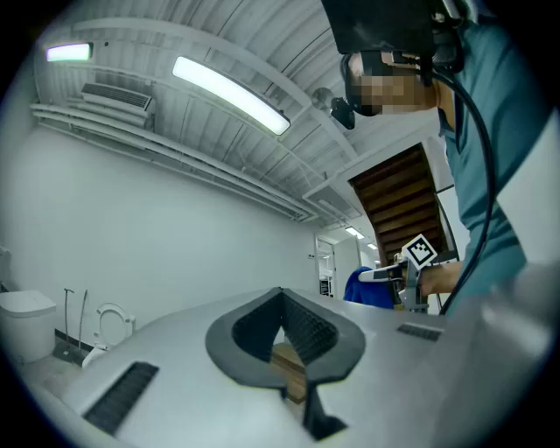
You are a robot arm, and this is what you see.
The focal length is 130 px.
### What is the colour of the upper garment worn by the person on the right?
Teal

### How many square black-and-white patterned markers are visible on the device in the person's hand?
One

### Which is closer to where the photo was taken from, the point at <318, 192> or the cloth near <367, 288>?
The cloth near <367, 288>

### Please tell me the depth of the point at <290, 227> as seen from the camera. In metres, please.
2.73 m

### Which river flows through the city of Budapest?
The Danube flows through Budapest.

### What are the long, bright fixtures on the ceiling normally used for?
Lighting the room

